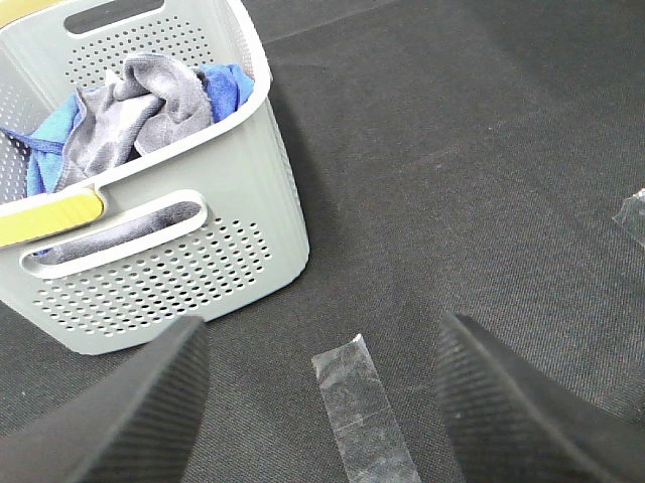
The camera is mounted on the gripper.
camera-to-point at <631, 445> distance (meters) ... 0.068
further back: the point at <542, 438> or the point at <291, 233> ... point at <291, 233>
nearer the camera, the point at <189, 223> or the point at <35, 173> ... point at <189, 223>
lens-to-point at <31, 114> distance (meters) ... 0.550
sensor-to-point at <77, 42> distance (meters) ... 0.575
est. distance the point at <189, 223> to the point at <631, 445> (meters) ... 0.304
